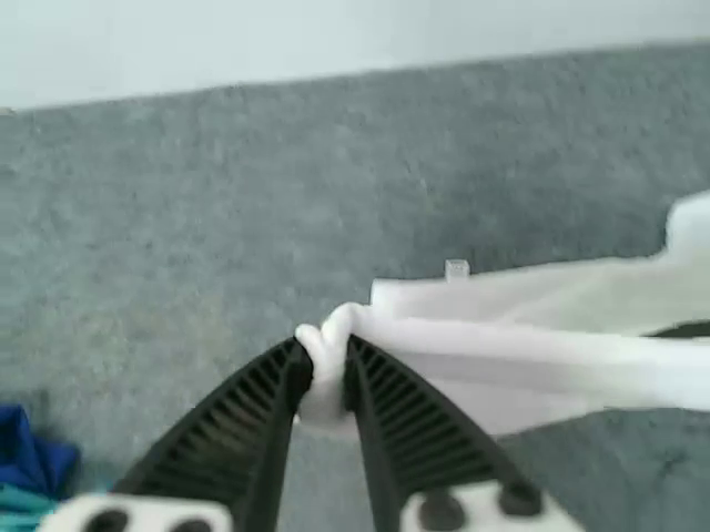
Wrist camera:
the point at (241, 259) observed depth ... 0.338 m.
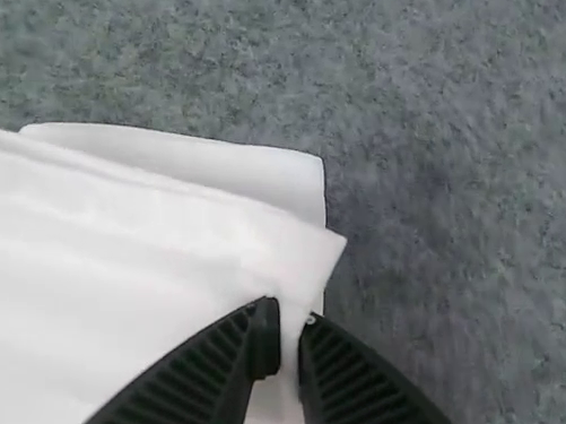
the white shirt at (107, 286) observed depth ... 0.152 m.
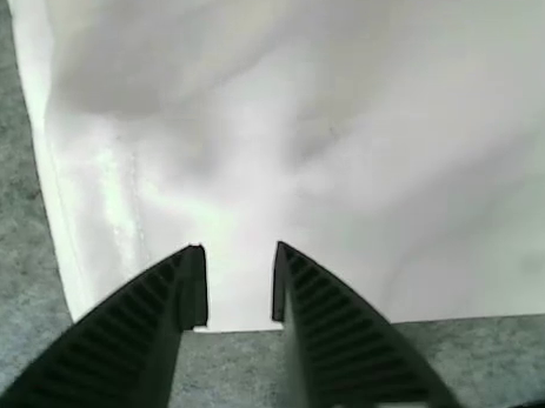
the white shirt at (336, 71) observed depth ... 0.125 m.
